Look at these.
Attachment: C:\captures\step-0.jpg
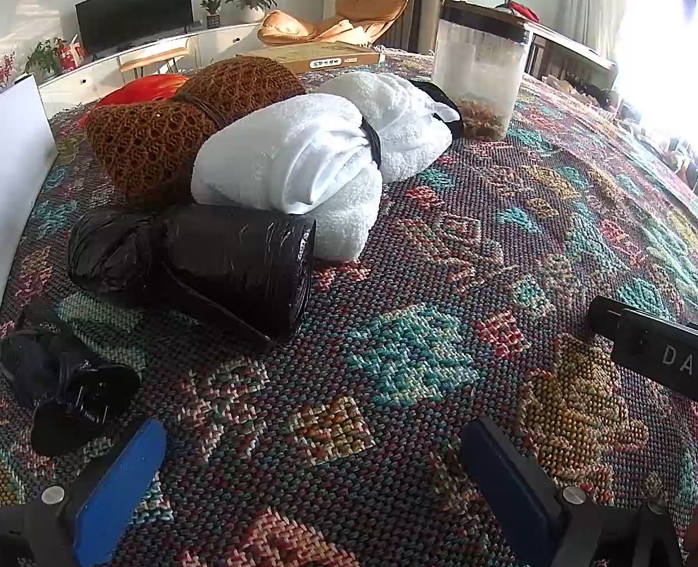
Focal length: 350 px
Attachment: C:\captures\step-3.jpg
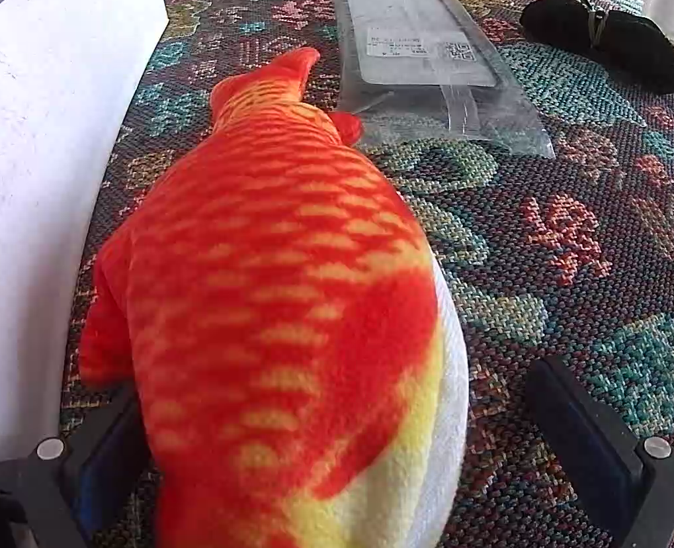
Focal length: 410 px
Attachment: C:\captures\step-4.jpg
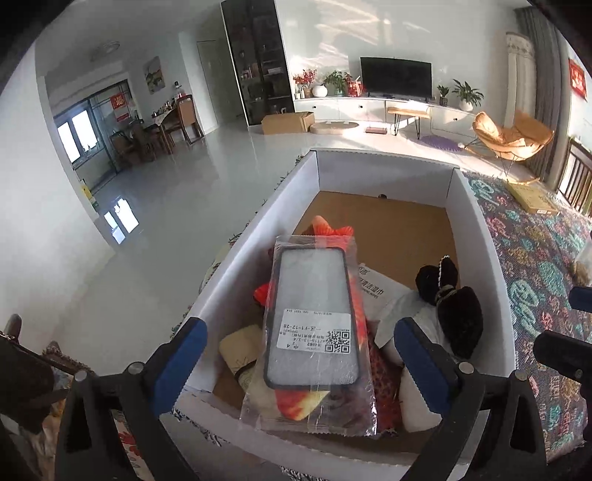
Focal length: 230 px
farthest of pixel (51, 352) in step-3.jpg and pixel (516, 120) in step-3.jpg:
pixel (516, 120) in step-3.jpg
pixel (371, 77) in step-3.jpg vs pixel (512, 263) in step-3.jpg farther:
pixel (371, 77) in step-3.jpg
